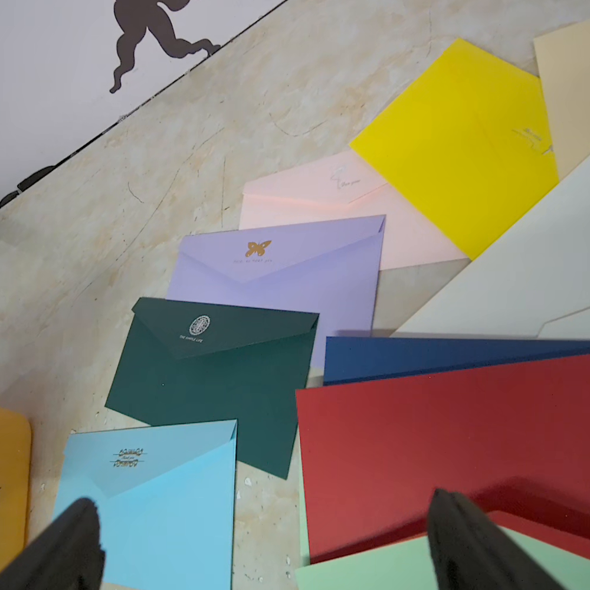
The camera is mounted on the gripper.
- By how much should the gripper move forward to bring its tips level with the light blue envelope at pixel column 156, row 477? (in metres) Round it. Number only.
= 0.17
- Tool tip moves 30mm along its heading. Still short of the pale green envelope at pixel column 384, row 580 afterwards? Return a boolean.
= true
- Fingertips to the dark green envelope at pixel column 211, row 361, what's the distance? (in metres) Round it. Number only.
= 0.26
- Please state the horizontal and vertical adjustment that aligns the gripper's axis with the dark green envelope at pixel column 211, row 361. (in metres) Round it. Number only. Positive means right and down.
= [-0.05, 0.12]
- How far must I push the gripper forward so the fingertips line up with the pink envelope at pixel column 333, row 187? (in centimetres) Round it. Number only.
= 28
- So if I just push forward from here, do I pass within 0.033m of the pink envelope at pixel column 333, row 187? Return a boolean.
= false
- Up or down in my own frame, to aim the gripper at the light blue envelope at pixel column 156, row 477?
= down
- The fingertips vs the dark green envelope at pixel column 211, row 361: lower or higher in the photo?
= lower
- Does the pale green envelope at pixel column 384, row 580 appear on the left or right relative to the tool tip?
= right
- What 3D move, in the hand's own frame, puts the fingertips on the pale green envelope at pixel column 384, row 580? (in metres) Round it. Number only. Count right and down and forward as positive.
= [0.06, 0.13, 0.06]
